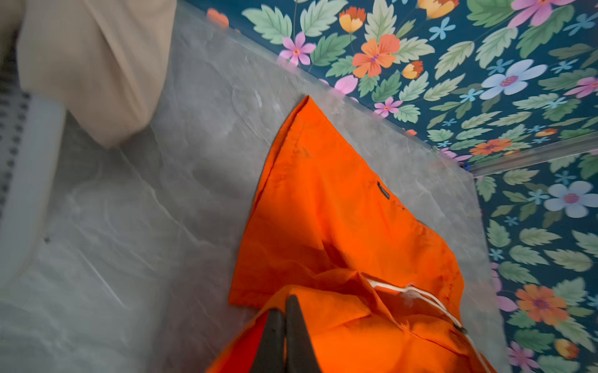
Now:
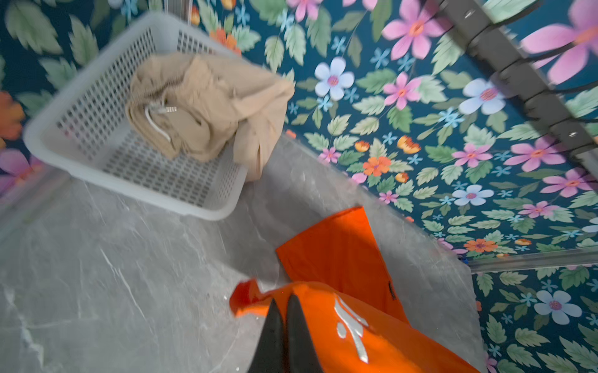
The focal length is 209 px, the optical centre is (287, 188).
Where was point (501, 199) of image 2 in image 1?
[553, 76]
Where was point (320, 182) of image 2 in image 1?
[289, 104]
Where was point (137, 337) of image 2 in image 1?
out of view
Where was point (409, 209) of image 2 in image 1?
[414, 119]
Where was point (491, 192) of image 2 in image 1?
[543, 68]
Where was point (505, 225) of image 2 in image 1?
[536, 116]
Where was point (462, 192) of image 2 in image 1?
[499, 78]
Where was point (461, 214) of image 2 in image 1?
[482, 112]
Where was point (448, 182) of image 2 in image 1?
[484, 63]
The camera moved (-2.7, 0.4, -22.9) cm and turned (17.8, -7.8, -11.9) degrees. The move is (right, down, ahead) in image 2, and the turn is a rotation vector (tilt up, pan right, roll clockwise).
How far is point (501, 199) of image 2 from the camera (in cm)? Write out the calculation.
In image 1: (553, 76)
Lens distortion: small, but non-square pixels can throw off triangulation
Estimated depth ≈ 56.6 cm
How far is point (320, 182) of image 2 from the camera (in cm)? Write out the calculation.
In image 1: (289, 104)
Lens distortion: small
With the camera's turn undone = (289, 104) rotated by (-17.8, 7.8, 11.9) degrees = (326, 177)
Shift in x = 326 - 320 = 6 px, too small to triangulate
Estimated depth ≈ 58.5 cm
